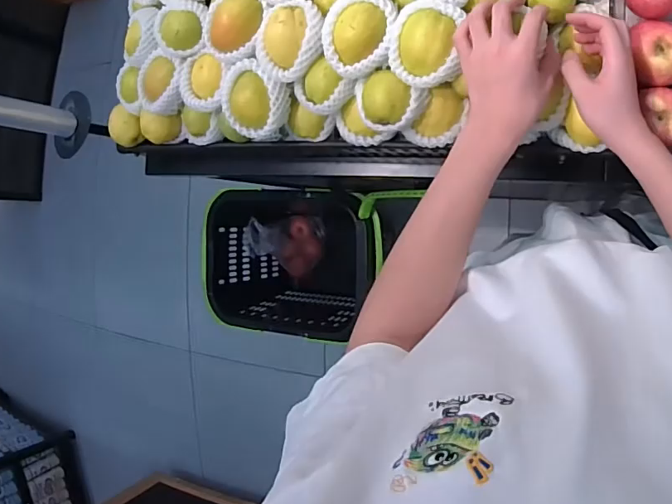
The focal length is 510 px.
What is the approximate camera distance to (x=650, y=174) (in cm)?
42.0

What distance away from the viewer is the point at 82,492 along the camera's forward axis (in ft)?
7.157

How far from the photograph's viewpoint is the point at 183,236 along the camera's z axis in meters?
1.919

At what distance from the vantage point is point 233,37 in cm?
58.7

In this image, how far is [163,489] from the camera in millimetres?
1782

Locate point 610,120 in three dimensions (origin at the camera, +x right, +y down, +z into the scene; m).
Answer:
(0.260, -0.127, 0.427)

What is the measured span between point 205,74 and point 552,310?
524 mm

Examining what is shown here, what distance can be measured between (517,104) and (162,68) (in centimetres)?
49.0

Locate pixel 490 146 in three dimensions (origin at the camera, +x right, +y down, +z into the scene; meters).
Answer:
(0.144, -0.099, 0.457)

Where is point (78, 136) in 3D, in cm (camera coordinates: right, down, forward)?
(-45.5, -18.1, 78.7)

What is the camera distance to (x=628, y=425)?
0.237 metres

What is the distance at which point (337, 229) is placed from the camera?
171.3 centimetres

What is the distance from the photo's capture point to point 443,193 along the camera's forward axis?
1.531 ft

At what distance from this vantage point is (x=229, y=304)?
1.409 meters
